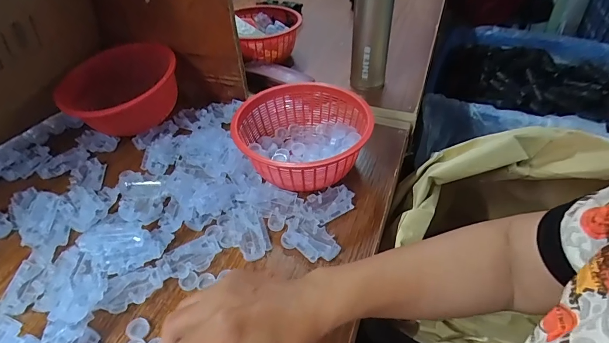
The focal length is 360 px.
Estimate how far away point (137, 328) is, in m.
0.36
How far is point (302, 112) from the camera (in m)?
0.47
